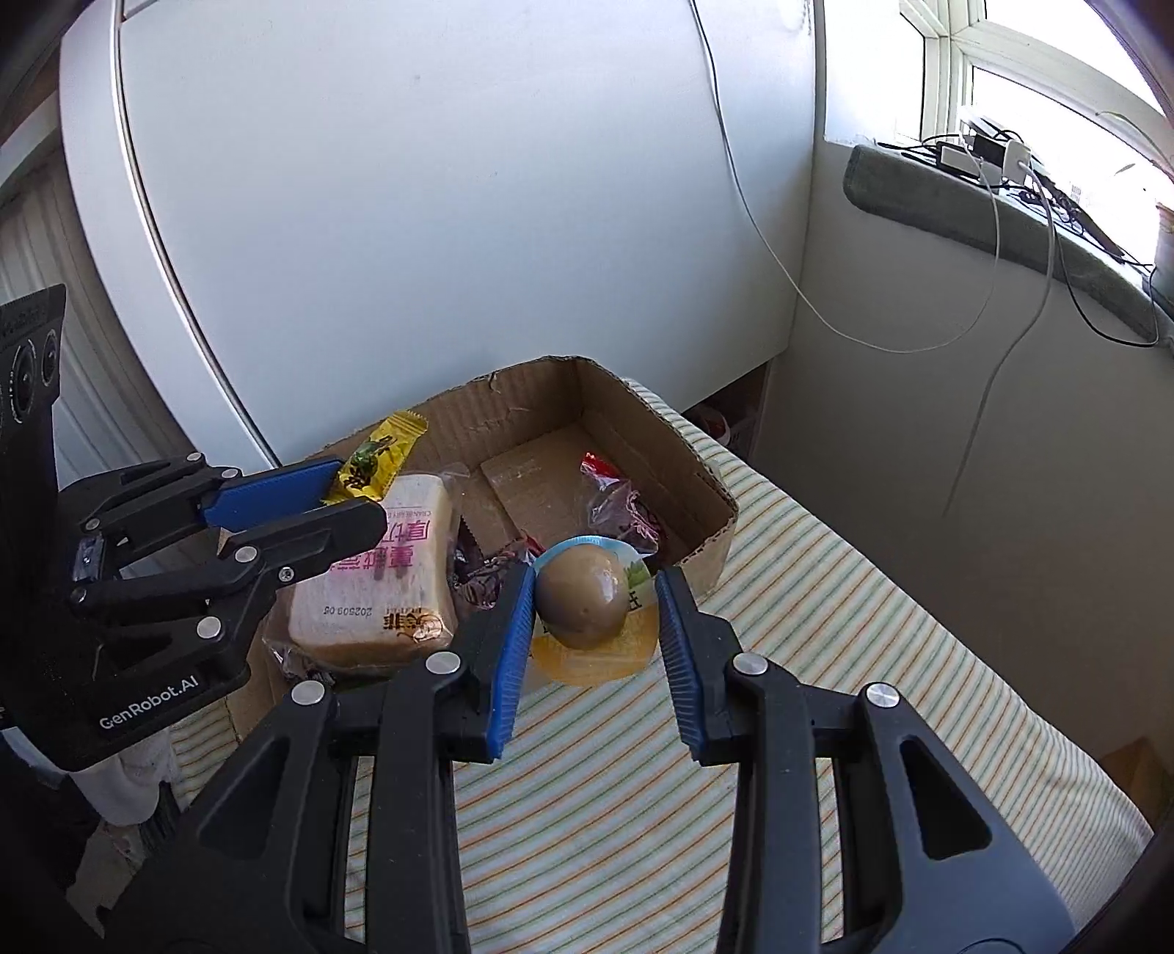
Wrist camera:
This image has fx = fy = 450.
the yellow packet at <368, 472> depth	14 cm
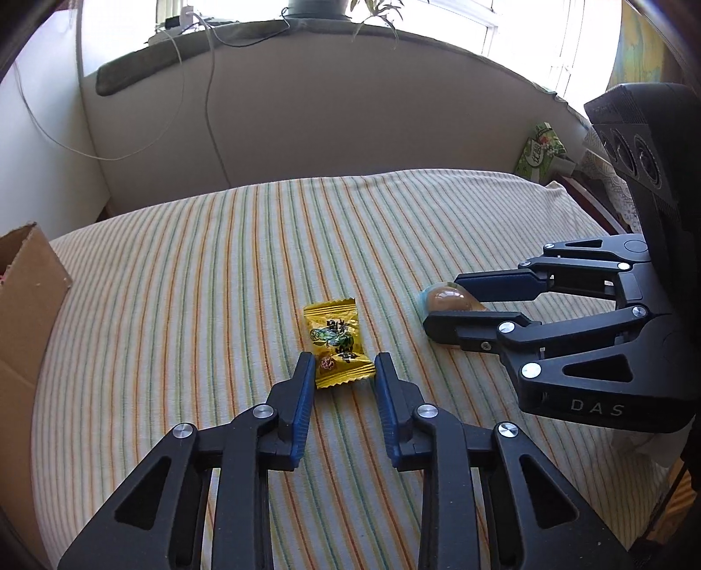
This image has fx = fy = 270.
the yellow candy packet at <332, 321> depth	13 cm
